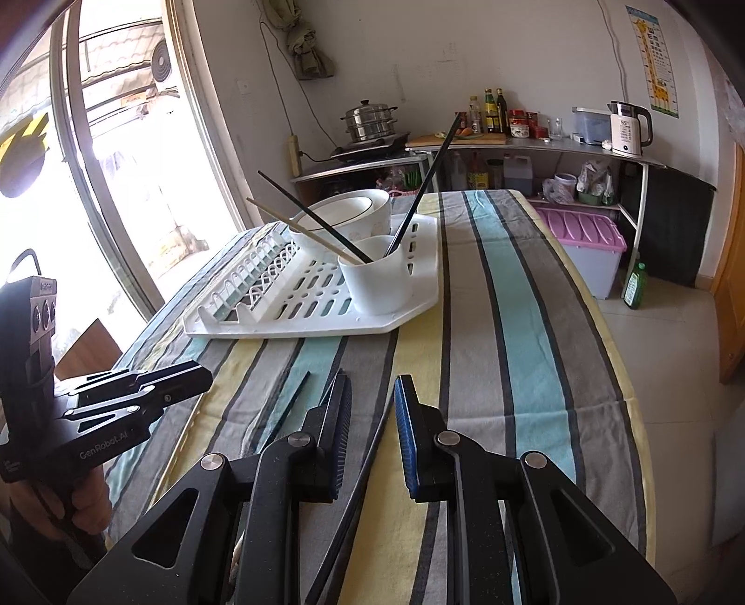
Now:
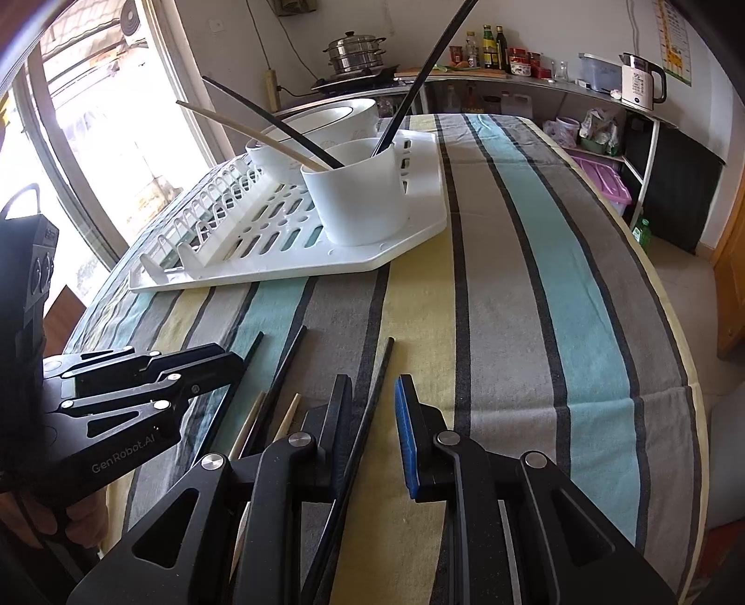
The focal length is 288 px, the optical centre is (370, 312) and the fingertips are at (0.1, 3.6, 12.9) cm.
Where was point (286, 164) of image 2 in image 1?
[321, 249]
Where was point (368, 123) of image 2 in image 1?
[384, 215]
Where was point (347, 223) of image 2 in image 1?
[370, 300]
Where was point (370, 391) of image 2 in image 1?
[383, 415]
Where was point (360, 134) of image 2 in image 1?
[378, 227]
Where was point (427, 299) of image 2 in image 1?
[422, 350]
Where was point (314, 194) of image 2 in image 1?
[347, 279]
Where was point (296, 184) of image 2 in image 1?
[327, 261]
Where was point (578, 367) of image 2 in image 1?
[524, 390]
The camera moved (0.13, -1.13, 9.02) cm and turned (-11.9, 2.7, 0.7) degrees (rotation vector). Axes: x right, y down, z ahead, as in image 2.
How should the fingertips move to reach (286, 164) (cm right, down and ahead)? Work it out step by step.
In image 1: (321, 249)
Lens distortion: too large to triangulate
Depth ≈ 24.5 cm
Right of the camera ≈ -8.2 cm
Down from the camera ≈ -14.5 cm
Offset = (right, down, depth) − fingertips = (-8.2, -14.5, 24.5) − (0.1, 3.6, 12.9) = (-8.3, -18.1, 11.6) cm
Is that point where the fingertips would close? no
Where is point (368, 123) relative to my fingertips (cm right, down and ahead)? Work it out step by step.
In image 1: (384, 215)
Lens distortion: too large to triangulate
Depth ≈ 24.2 cm
Right of the camera ≈ -0.2 cm
Down from the camera ≈ -19.0 cm
Offset = (right, down, depth) − fingertips = (-0.2, -19.0, 24.2) − (0.1, 3.6, 12.9) = (-0.3, -22.6, 11.3) cm
Is that point where the fingertips would close? no
